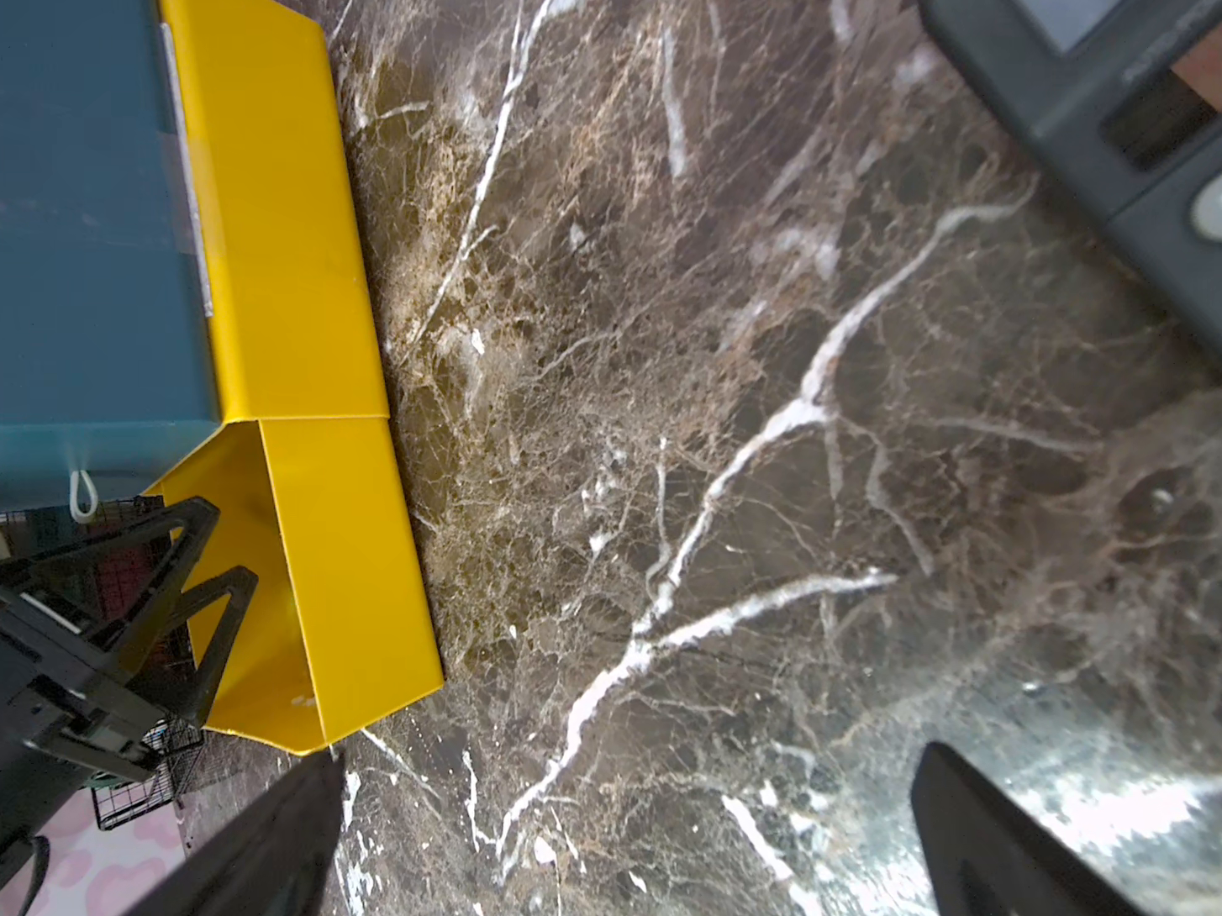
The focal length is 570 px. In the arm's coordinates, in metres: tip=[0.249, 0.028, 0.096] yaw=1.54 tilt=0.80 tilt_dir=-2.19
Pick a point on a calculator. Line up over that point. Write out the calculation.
Calculator: pixel (1213, 176)
Where the gripper would land: (818, 641)
Error right in the picture ≈ 0.071 m
Error up in the picture ≈ 0.094 m
Picture right, in the arm's axes = (cos(yaw), sin(yaw)) = (cos(1.54), sin(1.54)) = (0.031, 1.000)
Picture up, in the arm's axes = (-sin(yaw), cos(yaw)) = (-1.000, 0.031)
Move = error right * picture right + error up * picture up = 0.071 * (0.031, 1.000) + 0.094 * (-1.000, 0.031) = (-0.092, 0.074) m
Target = tip + move = (0.249, 0.028) + (-0.092, 0.074) = (0.157, 0.102) m
Distance to move = sqrt((-0.092)^2 + 0.074^2) = 0.118 m
Lined up before moving (within 0.02 m)? 0.118 >= 0.02, so no
